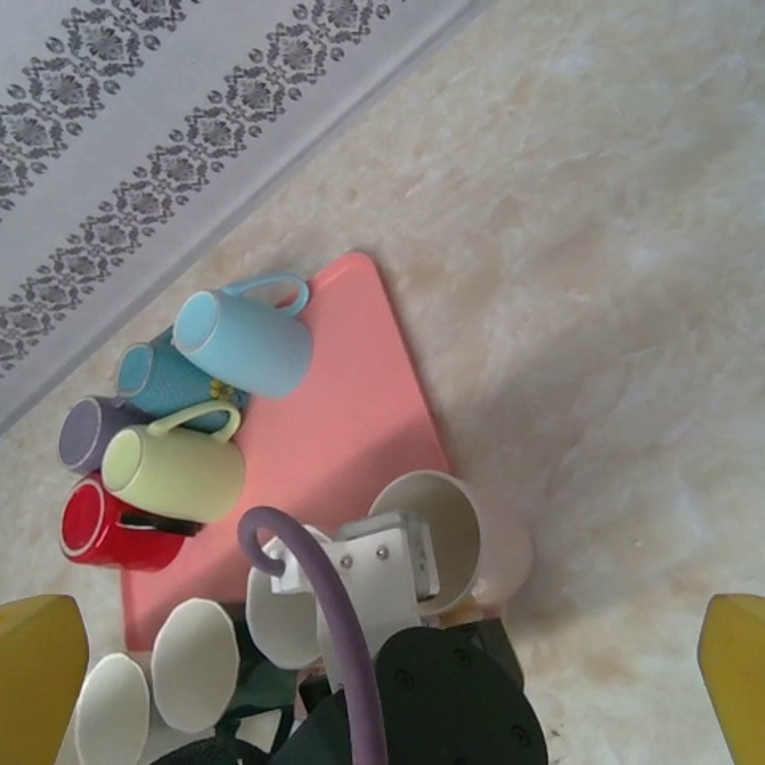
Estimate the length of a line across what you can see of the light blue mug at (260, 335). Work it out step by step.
Real size ≈ 11.9 cm
Endpoints: (174, 335), (309, 335)
Apparent size = 309 − 174 = 135 px
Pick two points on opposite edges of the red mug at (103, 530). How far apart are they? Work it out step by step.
Real size ≈ 10.4 cm
Endpoints: (66, 502), (155, 569)
Apparent size = √((155 − 66)² + (569 − 502)²) = 111 px
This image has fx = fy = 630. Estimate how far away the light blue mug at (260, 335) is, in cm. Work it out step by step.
Distance = focal length × real size ÷ apparent size = 630 × 11.9 ÷ 135 = 55.5 cm
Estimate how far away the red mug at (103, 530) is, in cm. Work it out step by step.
Distance = focal length × real size ÷ apparent size = 630 × 10.4 ÷ 111 = 59.0 cm
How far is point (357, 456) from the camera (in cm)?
52.2
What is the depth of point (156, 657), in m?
0.430
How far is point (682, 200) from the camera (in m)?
0.432
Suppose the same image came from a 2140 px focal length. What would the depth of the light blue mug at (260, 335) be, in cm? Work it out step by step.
Distance = focal length × real size ÷ apparent size = 2140 × 11.9 ÷ 135 = 188.6 cm
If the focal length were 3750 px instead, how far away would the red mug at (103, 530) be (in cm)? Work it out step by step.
Distance = focal length × real size ÷ apparent size = 3750 × 10.4 ÷ 111 = 351.4 cm
